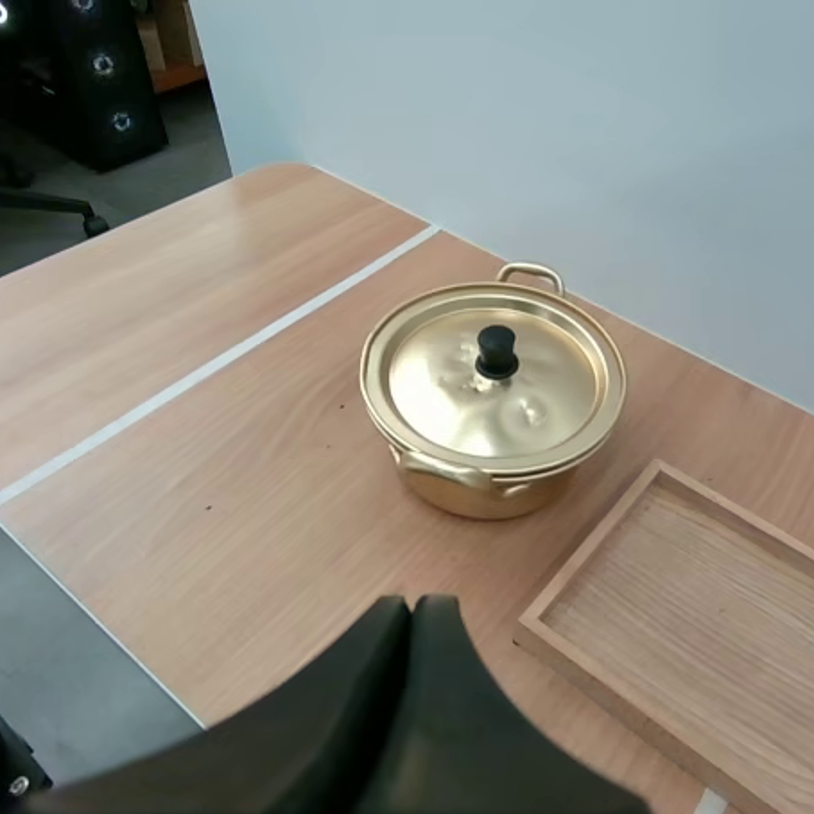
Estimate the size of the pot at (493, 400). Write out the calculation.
Actual size ≈ 16.8 cm
Opposite edges: (446, 287), (552, 499)
Size in the image = √((552 - 446)² + (499 - 287)²) = 237 px
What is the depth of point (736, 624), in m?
0.413
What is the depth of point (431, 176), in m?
0.662
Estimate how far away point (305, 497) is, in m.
0.460
